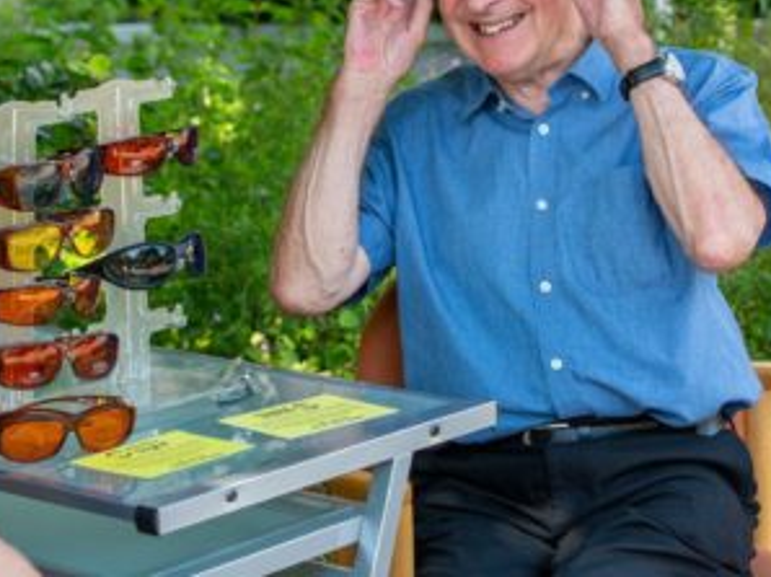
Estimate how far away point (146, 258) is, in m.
2.93
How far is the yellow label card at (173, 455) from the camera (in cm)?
264.8
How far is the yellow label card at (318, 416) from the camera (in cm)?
281.4
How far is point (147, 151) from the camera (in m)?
2.96
